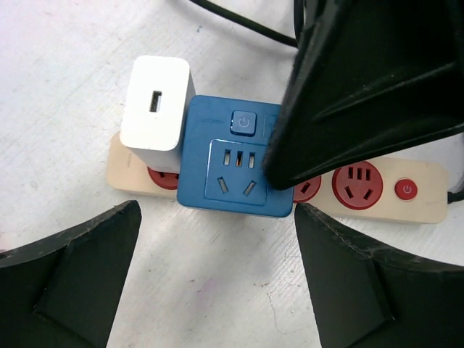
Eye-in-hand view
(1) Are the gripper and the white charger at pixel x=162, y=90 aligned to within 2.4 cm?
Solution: Nope
